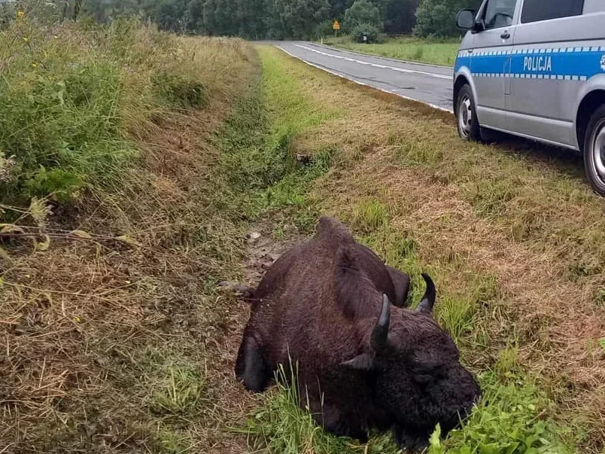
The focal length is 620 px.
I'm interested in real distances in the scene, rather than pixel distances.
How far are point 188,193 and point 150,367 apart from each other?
118 inches

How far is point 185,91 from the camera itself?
9940 millimetres

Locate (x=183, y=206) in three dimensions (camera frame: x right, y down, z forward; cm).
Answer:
(-115, -20, 598)

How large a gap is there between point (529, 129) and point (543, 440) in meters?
4.52

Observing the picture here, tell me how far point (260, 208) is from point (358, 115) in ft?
12.7

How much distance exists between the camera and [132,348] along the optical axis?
3691 millimetres

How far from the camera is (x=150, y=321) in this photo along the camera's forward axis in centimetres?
400

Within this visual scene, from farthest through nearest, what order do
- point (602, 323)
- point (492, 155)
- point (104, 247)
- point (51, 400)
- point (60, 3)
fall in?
1. point (60, 3)
2. point (492, 155)
3. point (104, 247)
4. point (602, 323)
5. point (51, 400)

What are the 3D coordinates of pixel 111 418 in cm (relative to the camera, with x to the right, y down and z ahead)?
(-93, 94, 303)

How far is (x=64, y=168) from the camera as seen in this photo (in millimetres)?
4831

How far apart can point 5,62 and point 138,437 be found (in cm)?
349

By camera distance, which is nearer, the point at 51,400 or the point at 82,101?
the point at 51,400

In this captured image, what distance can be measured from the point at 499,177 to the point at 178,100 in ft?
17.6

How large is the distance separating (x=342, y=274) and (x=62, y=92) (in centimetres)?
319

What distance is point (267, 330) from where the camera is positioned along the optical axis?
401 centimetres

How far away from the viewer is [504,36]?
698cm

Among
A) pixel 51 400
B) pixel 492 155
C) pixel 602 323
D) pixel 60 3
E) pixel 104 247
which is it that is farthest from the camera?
pixel 60 3

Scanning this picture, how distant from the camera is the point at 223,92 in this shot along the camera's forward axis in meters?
13.1

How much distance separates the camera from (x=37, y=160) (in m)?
4.64

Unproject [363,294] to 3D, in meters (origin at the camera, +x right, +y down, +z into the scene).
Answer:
(0.36, 0.39, 3.65)

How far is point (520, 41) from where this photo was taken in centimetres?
662

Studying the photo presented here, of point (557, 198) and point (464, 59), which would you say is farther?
point (464, 59)

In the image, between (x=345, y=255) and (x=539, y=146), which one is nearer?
(x=345, y=255)
